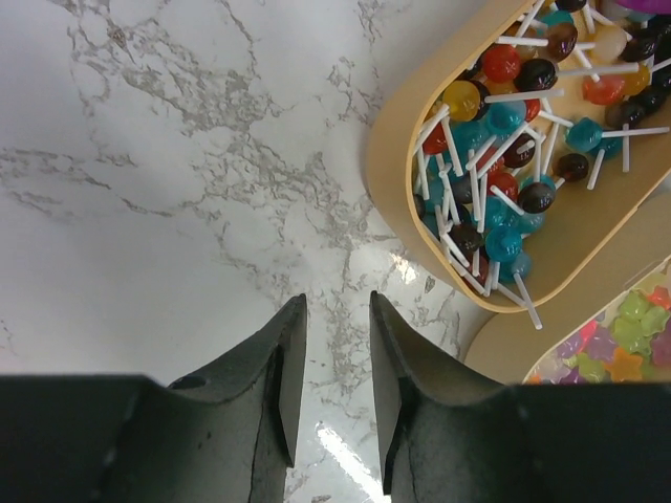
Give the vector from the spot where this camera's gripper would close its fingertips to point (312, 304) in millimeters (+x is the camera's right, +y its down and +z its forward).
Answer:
(-11, 4, 34)

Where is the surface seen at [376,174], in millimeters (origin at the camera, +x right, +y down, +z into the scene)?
(14, -30, 158)

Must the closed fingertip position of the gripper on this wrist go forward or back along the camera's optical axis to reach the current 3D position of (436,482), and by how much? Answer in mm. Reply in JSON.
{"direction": "back", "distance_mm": 92}

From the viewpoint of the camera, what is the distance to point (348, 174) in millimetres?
173

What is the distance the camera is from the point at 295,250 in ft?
0.570

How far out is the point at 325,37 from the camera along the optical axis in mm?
155

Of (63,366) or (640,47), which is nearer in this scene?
(63,366)

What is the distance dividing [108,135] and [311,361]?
123 millimetres

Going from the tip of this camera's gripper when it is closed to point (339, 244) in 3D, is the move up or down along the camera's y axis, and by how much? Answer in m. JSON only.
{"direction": "up", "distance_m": 0.022}

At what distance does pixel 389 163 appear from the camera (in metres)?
0.142

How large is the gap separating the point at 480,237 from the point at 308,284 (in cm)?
7.6

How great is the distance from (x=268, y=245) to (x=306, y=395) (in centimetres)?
7.6

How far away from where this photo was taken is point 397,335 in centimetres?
10.1

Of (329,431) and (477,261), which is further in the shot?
(329,431)

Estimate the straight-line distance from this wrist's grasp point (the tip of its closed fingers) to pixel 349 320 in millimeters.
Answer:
45

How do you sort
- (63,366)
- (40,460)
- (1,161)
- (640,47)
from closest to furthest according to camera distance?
(40,460)
(1,161)
(63,366)
(640,47)

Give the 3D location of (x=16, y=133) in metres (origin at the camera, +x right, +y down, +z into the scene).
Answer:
(-0.104, -0.038, 0.130)

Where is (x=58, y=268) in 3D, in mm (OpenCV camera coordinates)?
(-101, 6, 145)

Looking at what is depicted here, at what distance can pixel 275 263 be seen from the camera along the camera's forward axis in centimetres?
17.2

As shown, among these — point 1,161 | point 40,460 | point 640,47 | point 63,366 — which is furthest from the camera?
point 640,47

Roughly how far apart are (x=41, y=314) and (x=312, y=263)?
0.103 m

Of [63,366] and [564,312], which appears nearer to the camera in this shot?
[63,366]

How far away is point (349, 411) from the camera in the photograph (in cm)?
20.6

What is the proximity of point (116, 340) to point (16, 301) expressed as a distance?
0.035 m

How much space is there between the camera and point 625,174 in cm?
18.9

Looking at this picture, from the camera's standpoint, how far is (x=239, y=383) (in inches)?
2.91

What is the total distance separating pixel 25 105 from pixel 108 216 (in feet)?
0.136
